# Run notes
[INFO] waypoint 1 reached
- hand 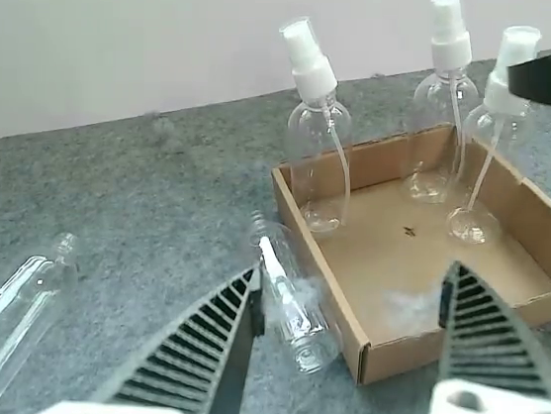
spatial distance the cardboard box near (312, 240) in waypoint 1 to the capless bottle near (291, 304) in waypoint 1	1.6 inches
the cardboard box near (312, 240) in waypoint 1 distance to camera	10.4 inches
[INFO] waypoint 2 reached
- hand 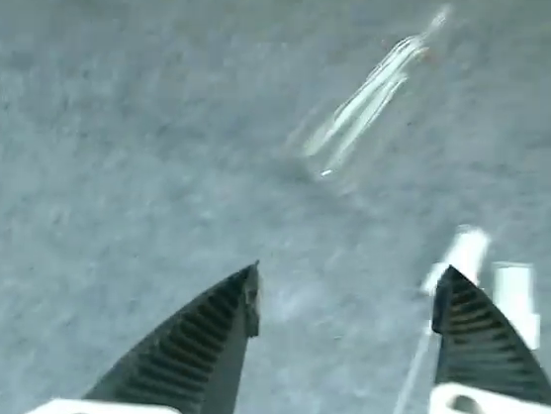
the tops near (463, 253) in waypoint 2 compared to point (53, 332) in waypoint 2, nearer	the tops near (463, 253) in waypoint 2
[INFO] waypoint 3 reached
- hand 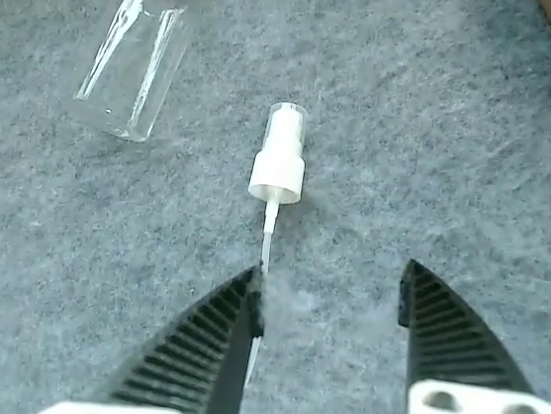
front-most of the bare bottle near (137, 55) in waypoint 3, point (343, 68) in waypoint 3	point (343, 68) in waypoint 3
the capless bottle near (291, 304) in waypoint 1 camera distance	10.5 inches
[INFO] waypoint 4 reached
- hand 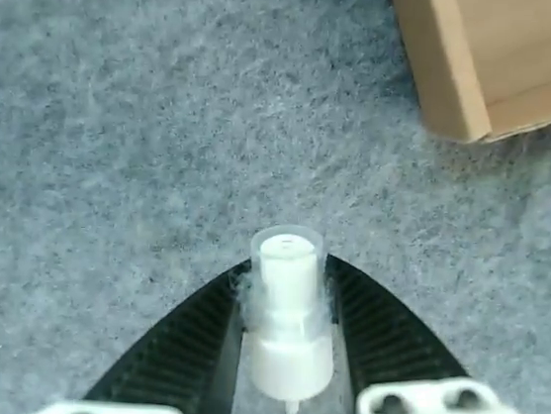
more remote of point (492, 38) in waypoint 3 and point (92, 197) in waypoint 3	point (92, 197) in waypoint 3
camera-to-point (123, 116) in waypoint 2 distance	10.7 inches
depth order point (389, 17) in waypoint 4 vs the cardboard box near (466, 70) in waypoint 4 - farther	point (389, 17) in waypoint 4
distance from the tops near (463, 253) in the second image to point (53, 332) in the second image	9.3 inches
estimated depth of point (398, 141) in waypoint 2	9.5 inches
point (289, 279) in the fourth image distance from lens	4.7 inches
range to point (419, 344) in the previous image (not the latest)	3.4 inches
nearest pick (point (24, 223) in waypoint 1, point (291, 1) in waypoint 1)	point (24, 223) in waypoint 1
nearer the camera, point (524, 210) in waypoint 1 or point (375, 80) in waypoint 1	point (524, 210) in waypoint 1
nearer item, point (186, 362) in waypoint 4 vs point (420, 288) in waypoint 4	point (186, 362) in waypoint 4
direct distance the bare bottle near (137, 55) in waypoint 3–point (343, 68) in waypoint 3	4.6 inches
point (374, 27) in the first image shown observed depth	17.6 inches
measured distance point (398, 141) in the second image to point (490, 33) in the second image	3.0 inches
